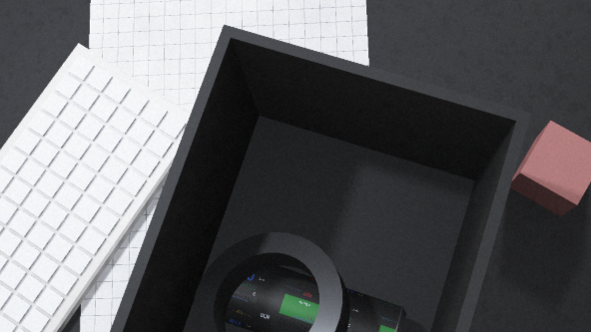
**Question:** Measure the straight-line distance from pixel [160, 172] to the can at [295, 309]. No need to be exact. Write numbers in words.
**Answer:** seven inches

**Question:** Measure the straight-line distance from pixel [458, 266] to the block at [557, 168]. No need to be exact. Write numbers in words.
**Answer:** five inches

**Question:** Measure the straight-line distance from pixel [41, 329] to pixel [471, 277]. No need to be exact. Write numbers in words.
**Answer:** fourteen inches

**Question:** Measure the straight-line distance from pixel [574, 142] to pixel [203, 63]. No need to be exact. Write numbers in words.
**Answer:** twelve inches

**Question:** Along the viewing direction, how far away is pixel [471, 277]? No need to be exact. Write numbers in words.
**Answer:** nineteen inches

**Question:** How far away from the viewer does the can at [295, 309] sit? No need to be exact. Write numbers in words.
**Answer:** twenty-three inches

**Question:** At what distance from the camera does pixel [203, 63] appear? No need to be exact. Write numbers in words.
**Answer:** twenty-seven inches

